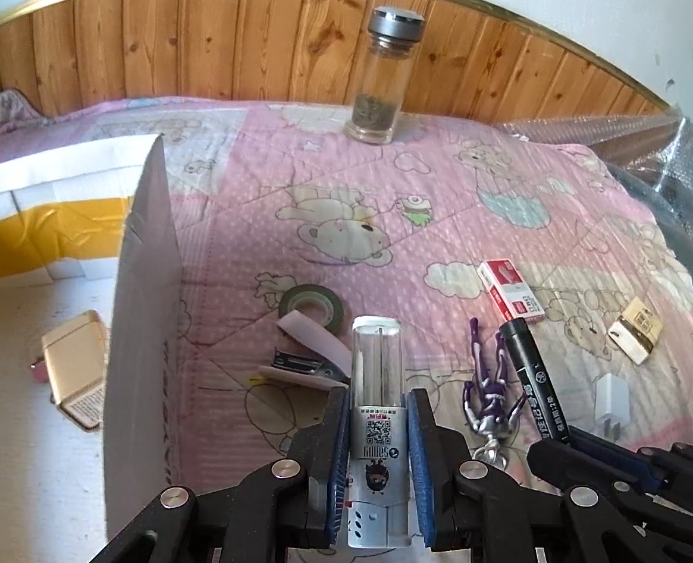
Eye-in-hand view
(1) the depth at point (427, 7) in inches?
Solution: It's about 17.0 in away.
(2) How much farther away does point (548, 40) sit than point (97, 351) in inches?
Solution: Around 11.6 in, I think.
(3) Which is closest to the camera between point (475, 131) and point (90, 198)?
Solution: Point (90, 198), by the look of it.
(4) How far is point (260, 518) from me, looking through this camera in inches?
Solution: I'd estimate 2.4 in.
